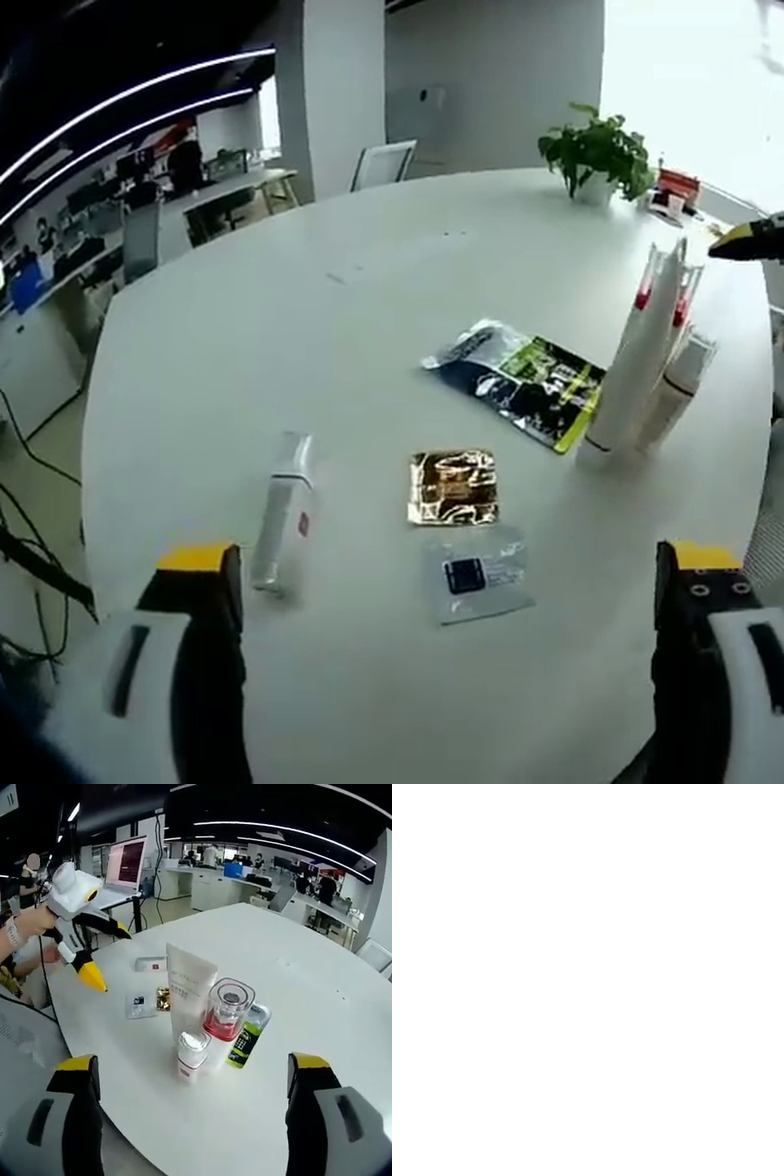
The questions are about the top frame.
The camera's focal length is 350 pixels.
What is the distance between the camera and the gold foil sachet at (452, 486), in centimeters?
Approximately 23.8 centimeters
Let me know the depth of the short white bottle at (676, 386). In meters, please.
Approximately 0.171 meters
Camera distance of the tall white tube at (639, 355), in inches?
Approximately 5.8 inches
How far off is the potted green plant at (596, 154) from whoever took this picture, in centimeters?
Approximately 65.7 centimeters
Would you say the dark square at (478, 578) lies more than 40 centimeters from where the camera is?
No
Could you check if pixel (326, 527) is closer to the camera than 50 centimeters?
Yes
